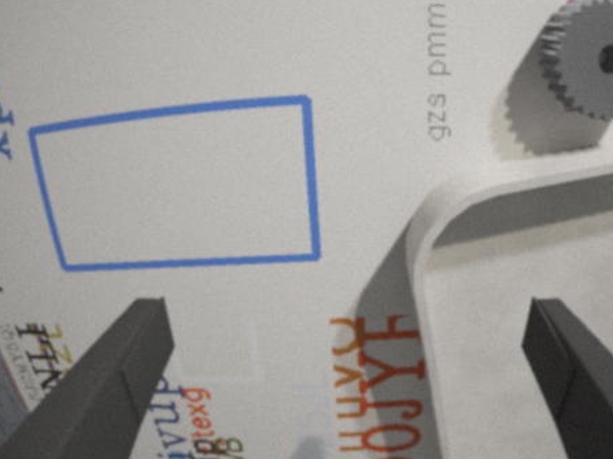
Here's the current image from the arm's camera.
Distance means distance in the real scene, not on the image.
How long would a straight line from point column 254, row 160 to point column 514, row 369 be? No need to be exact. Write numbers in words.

one hundred forty-three millimetres

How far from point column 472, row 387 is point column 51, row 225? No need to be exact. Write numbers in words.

one hundred ninety-five millimetres

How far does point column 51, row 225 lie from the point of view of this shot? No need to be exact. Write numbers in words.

one hundred ninety millimetres

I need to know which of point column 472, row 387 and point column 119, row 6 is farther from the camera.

point column 472, row 387

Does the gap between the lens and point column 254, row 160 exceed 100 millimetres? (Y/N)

Y

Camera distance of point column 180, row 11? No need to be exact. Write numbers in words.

one hundred fifty-five millimetres

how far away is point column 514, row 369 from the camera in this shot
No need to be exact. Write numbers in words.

two hundred three millimetres

